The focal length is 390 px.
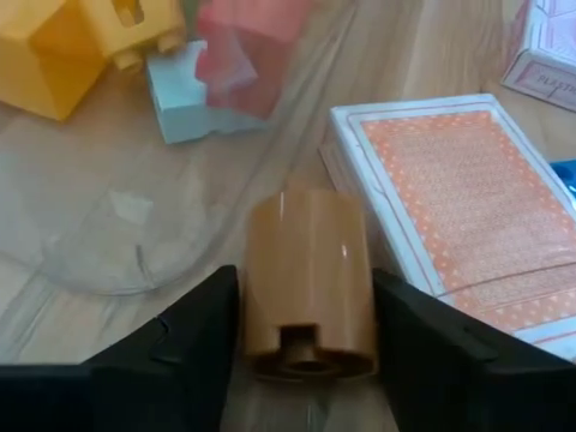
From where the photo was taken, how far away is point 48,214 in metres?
0.11

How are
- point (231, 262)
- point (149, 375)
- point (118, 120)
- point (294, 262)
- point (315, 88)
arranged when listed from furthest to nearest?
1. point (315, 88)
2. point (118, 120)
3. point (231, 262)
4. point (294, 262)
5. point (149, 375)

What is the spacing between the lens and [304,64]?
0.17m

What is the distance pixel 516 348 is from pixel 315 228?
4.6cm

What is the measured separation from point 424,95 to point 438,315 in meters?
0.12

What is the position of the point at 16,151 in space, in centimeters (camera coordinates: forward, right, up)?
(12.1, -8.8, 2.1)

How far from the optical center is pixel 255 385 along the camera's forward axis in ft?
0.32

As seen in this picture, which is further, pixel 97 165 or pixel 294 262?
pixel 97 165

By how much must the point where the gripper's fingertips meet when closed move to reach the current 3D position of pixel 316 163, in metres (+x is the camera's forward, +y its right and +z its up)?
(0.028, 0.005, 0.038)

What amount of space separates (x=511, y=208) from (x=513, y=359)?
0.224ft

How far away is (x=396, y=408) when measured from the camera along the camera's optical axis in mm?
85

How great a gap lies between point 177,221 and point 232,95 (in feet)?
0.14

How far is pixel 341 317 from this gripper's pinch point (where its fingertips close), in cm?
2.7

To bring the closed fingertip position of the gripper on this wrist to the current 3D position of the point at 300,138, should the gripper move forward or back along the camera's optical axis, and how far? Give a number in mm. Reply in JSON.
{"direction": "forward", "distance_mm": 34}

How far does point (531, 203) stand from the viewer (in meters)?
0.12

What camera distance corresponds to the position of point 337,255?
91 millimetres

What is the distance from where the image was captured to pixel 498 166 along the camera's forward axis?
4.90 inches

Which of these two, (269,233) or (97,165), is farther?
(97,165)

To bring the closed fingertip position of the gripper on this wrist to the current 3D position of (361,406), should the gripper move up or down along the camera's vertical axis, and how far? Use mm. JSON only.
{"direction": "down", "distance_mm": 28}

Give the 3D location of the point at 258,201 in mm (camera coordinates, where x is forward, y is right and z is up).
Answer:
(125, -10, 5)

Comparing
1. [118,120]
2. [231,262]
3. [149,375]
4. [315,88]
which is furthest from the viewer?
[315,88]

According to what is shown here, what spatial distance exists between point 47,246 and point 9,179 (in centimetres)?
2.9

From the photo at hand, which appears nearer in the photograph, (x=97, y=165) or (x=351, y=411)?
(x=351, y=411)

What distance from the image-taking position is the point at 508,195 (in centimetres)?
11.8

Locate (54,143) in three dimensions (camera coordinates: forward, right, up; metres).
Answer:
(0.125, -0.078, 0.024)

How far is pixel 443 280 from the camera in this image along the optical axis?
0.324ft

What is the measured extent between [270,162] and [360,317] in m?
0.07
